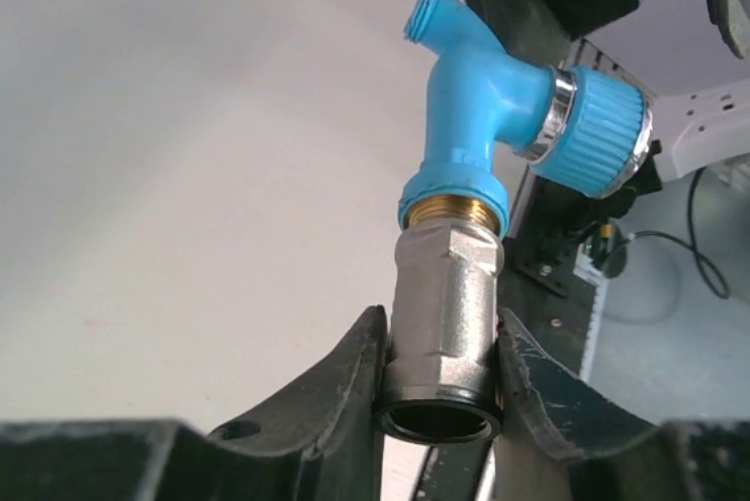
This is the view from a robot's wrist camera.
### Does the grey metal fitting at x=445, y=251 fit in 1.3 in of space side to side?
yes

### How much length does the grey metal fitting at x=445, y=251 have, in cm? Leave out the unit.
4.9

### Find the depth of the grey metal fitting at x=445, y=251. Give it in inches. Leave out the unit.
5.0

